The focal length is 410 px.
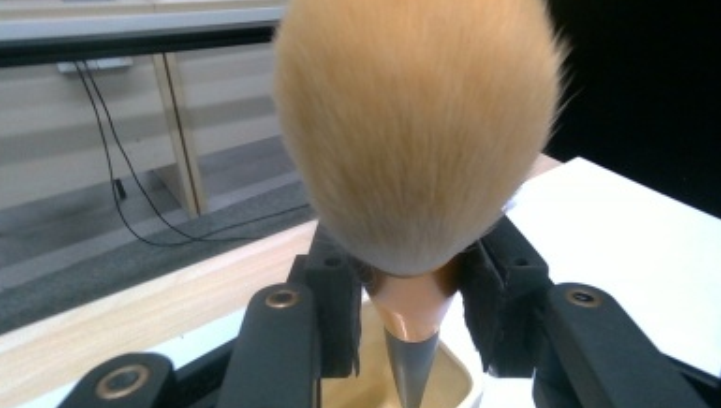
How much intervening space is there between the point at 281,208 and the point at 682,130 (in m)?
1.32

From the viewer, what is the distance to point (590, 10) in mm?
1102

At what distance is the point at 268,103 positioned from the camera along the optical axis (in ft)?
4.98

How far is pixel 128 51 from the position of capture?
0.82 meters

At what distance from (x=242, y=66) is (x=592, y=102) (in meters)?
1.11

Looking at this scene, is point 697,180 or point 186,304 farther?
point 697,180

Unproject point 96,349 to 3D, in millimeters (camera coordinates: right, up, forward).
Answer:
(-214, -118, 331)

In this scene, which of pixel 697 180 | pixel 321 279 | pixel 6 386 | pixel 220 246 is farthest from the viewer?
pixel 220 246

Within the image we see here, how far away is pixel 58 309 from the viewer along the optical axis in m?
1.16

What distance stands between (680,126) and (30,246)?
1.96 metres

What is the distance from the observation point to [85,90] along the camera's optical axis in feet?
3.65

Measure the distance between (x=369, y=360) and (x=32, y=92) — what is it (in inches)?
47.51

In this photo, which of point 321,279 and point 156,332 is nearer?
point 321,279

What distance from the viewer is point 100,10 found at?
40.72 inches

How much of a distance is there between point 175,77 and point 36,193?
504 mm

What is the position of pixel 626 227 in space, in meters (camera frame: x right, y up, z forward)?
(0.322, -0.028, 0.481)

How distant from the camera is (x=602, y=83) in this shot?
1131 mm

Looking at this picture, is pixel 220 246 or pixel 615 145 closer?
pixel 615 145

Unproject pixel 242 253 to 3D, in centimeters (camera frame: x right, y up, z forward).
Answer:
(-12.6, -5.3, 43.7)

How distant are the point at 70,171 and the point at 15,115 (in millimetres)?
194

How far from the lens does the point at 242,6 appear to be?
1.23 metres

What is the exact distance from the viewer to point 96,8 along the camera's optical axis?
40.67 inches

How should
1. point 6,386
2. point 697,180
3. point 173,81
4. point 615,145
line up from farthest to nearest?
1. point 173,81
2. point 615,145
3. point 697,180
4. point 6,386
